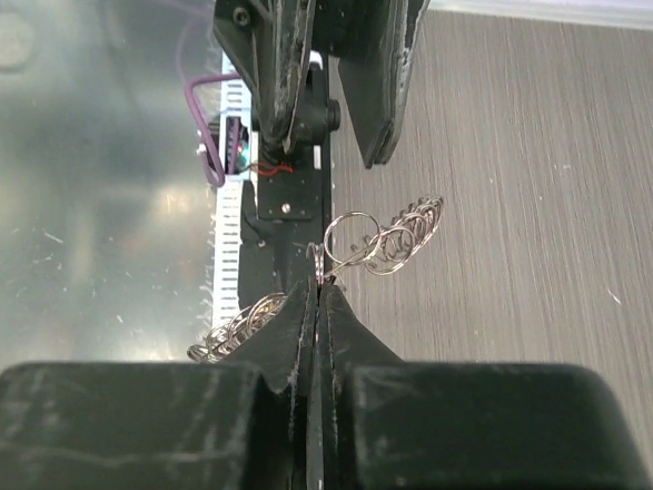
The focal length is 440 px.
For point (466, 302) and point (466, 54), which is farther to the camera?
point (466, 54)

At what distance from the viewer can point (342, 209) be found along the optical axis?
0.54 m

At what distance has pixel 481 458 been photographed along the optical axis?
30mm

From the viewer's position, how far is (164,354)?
0.47 meters

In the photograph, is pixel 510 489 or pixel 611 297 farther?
pixel 611 297

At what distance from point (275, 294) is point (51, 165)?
12.07 inches

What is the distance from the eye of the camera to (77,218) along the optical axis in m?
0.49

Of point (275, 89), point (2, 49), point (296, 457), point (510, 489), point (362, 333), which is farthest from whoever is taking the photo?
point (2, 49)

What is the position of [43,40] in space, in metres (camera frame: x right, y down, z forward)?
(-0.358, -0.259, 0.541)

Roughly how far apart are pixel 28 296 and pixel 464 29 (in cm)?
66.9

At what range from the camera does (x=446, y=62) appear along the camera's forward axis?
618mm

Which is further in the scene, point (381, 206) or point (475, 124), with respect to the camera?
point (475, 124)

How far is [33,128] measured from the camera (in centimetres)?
51.3

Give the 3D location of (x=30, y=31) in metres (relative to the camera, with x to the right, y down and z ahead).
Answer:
(-0.375, -0.270, 0.541)

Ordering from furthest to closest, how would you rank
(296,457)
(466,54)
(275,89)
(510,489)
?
(466,54) > (275,89) > (296,457) > (510,489)

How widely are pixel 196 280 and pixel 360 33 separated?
0.39 metres

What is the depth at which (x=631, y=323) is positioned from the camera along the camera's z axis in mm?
563

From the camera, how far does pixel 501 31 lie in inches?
25.39

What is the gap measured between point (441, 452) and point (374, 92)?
131 mm

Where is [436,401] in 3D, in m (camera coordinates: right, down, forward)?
(0.008, 0.012, 0.033)

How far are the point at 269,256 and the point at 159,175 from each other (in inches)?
6.52

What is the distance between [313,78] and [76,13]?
14.50 inches

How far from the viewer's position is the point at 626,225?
1.958ft
